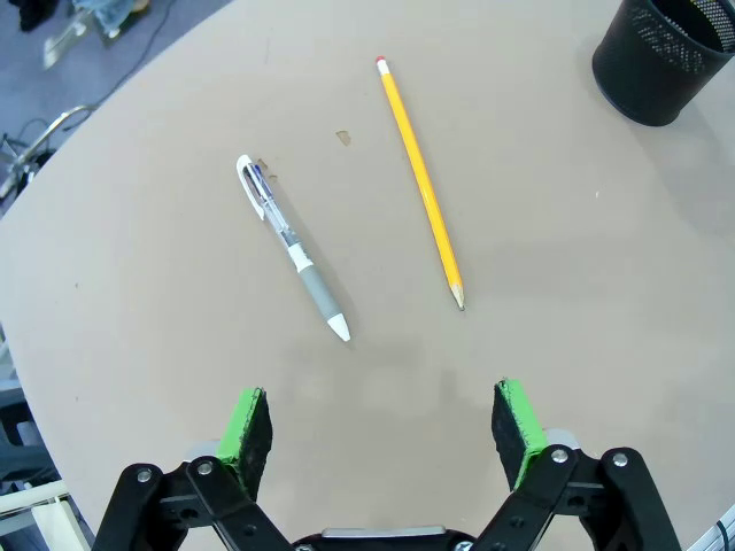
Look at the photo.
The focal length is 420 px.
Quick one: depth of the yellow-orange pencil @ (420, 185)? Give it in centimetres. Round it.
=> 25 cm
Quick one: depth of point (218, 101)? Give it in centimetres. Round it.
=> 29 cm
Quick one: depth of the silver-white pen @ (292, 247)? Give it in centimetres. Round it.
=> 25 cm
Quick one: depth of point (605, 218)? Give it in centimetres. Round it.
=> 23 cm
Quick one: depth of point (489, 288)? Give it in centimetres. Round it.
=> 24 cm
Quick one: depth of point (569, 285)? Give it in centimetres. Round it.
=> 23 cm
